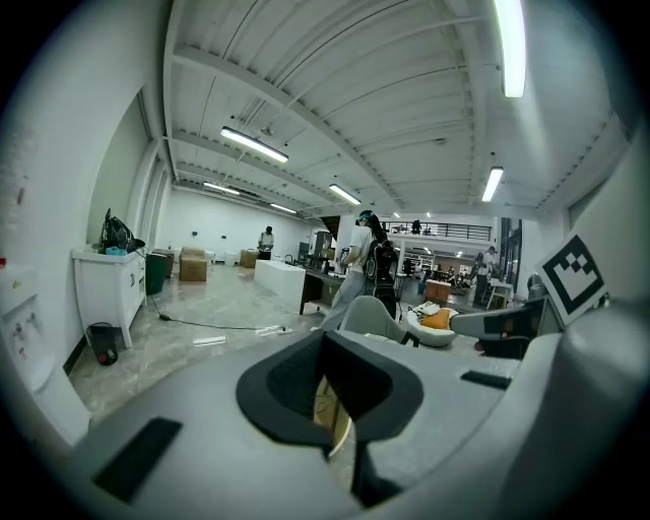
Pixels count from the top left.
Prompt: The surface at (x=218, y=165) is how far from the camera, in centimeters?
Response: I'd say 315.6 centimeters.

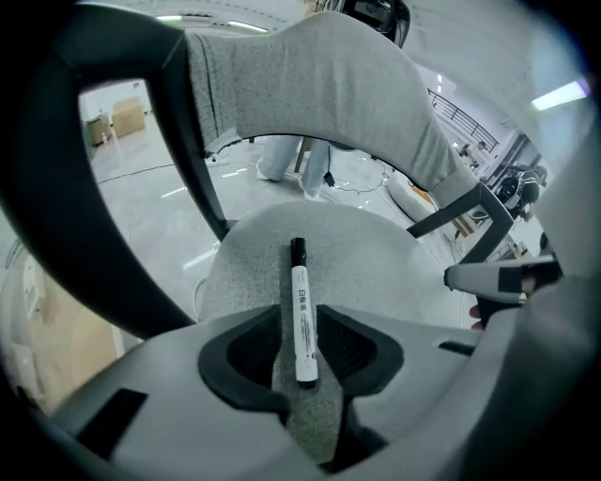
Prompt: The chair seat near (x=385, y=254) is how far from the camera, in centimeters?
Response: I'd say 21.0 centimeters.

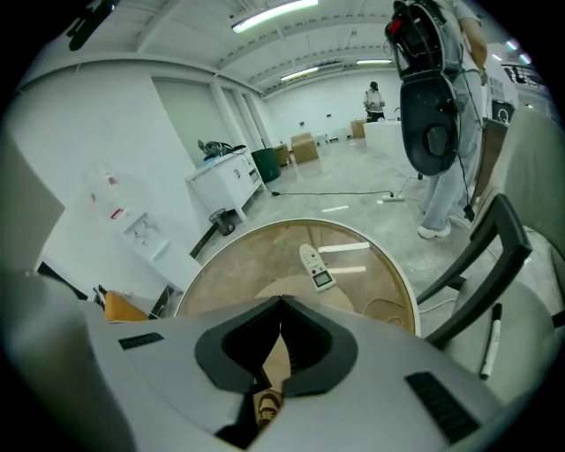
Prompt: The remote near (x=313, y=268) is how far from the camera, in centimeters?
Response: I'd say 26.7 centimeters.

